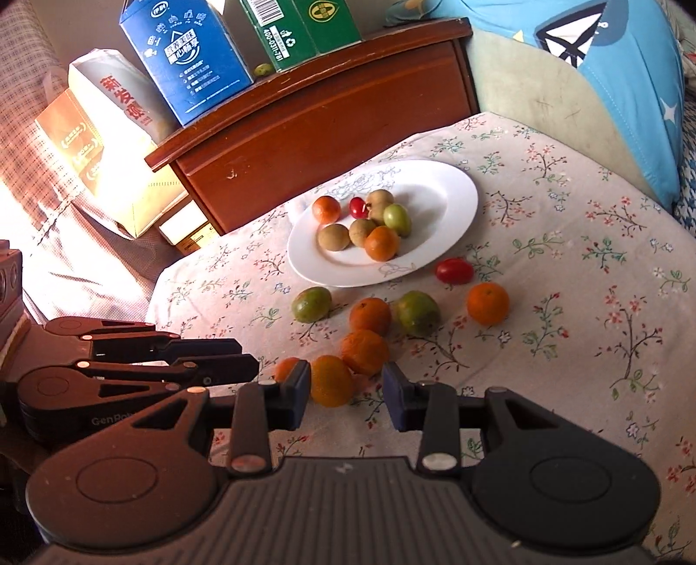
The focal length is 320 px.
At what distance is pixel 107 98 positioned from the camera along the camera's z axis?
33.2 cm

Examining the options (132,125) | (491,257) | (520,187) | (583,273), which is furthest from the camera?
(132,125)

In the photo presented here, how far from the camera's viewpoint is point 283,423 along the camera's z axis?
92 millimetres

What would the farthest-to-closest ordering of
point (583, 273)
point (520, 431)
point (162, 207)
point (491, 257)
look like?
point (162, 207)
point (491, 257)
point (583, 273)
point (520, 431)

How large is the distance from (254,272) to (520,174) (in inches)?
12.32

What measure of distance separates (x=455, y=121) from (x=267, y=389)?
48.2 centimetres

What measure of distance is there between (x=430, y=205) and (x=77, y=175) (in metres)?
0.58

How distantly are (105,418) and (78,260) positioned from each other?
541 mm

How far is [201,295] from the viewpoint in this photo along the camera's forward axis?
375mm

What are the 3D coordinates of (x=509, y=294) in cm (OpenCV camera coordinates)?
(12.0, 0.1, 21.3)

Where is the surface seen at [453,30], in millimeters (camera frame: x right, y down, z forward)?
(150, -358, 315)

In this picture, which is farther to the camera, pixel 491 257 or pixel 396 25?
pixel 396 25

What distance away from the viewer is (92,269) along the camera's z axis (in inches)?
18.88

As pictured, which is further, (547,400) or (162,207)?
(162,207)

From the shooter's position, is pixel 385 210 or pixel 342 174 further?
pixel 342 174

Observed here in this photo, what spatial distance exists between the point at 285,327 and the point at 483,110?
43.6 cm

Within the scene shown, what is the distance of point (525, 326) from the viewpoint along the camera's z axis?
0.627ft

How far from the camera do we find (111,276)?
50.6 centimetres

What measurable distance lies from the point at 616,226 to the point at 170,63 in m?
0.59

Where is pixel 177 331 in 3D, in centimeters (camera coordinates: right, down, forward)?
(-19.4, 4.6, 34.3)

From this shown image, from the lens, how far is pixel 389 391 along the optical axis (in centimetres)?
11.1

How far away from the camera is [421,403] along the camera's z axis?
0.10 metres

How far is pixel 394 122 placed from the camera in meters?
0.41
